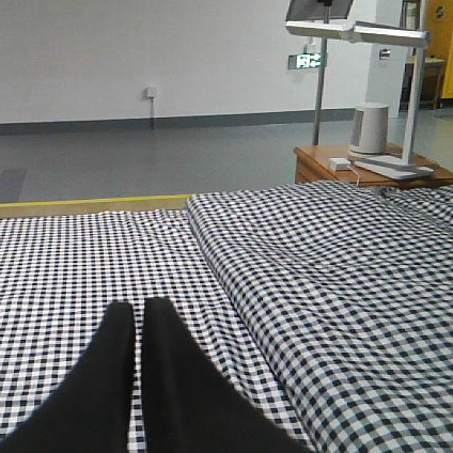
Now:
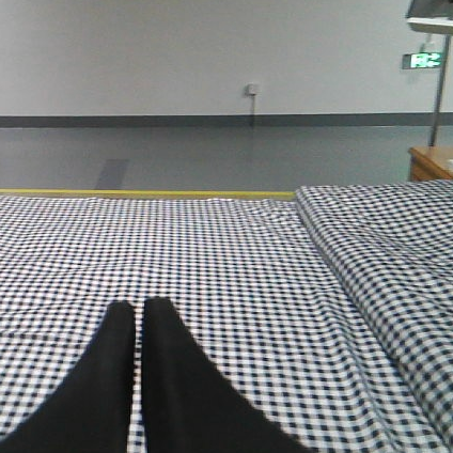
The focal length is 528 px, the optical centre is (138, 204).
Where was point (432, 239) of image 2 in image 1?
[315, 244]
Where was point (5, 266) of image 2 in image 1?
out of view
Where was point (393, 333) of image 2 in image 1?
[279, 353]
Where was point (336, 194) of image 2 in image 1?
[224, 202]
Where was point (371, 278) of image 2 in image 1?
[257, 292]
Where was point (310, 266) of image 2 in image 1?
[200, 281]
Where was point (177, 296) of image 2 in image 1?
[59, 330]
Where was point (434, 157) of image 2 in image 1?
[317, 156]
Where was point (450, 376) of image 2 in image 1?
[334, 400]
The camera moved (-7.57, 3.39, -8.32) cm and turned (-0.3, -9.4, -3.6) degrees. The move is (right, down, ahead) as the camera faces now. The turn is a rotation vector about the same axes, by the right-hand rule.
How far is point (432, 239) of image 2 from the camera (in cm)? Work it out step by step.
Match in image 1: (315, 244)
Lens distortion: small
With the camera's turn undone = (315, 244) rotated by (0.3, 9.4, 3.6) degrees = (415, 259)
Disparity in y = 259 - 239 = 20 px
Pixels from centre = 259 - 204 = 55 px
Depth = (focal length * move down - pixels from centre * move ahead) / disparity = (528 * 3.39 - 55 * (-8.32)) / 20 = (1789.92 - (-457.6)) / 20 = 2247.52 / 20 = 112.4 cm
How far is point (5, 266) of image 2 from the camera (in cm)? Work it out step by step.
Match in image 1: out of view, so can't triangulate
Depth by eye ≈ 118.7 cm
